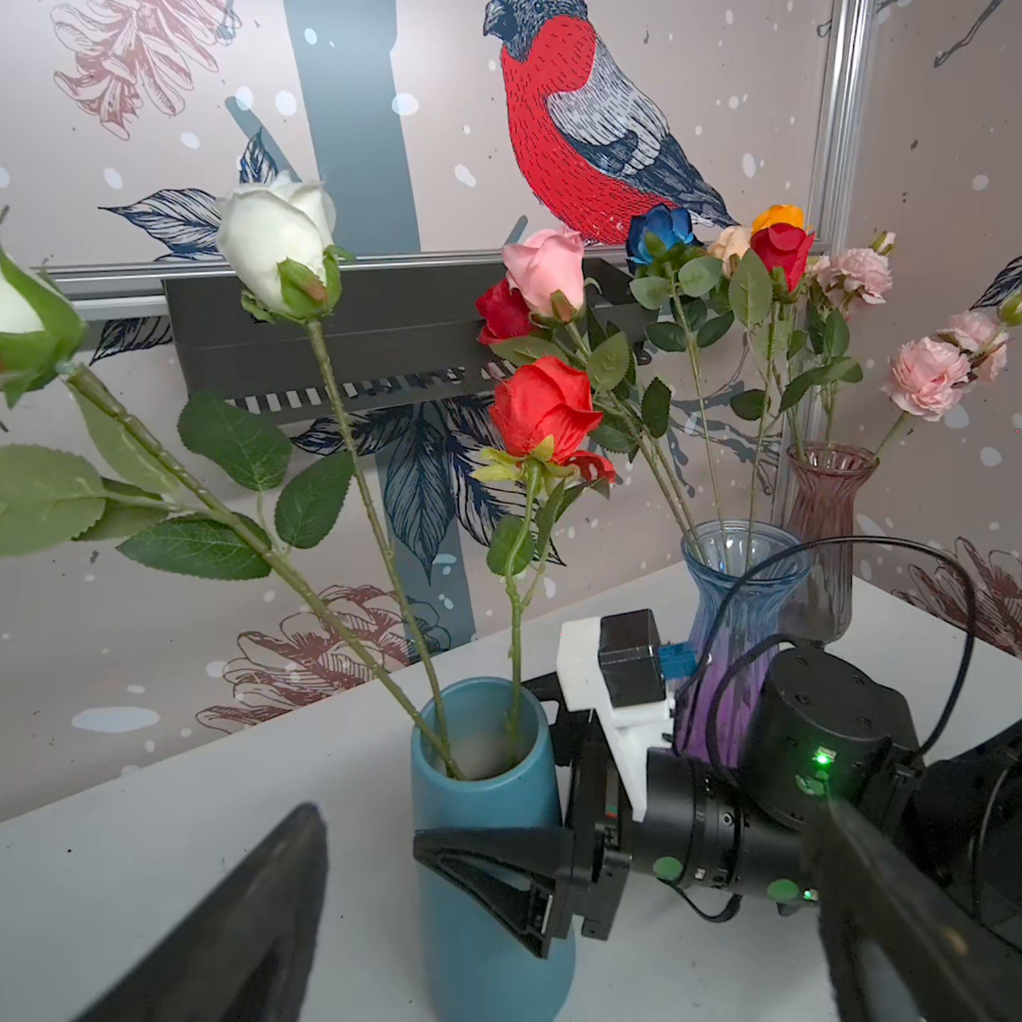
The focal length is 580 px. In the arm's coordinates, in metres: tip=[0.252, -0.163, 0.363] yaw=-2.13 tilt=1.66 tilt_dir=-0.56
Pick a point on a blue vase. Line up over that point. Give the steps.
Blue vase: pixel (493, 981)
Going straight down, the gripper lands: below the image
Gap right in the image ≈ -0.049 m
Gap up in the image ≈ 0.151 m
Image right, in the arm's axes = (cos(yaw), sin(yaw)) = (cos(-2.13), sin(-2.13)) = (-0.531, -0.848)
Image up, in the arm's axes = (-sin(yaw), cos(yaw)) = (0.848, -0.531)
Move = gap right × image right + gap up × image up = -0.049 × (-0.531, -0.848) + 0.151 × (0.848, -0.531) = (0.154, -0.039) m
Goal = tip + move = (0.252, -0.163) + (0.154, -0.039) = (0.406, -0.202) m
Length of the move = √(0.154² + (-0.039)²) = 0.159 m
Lined up before moving (within 0.02 m)? 0.159 ≥ 0.02, so no
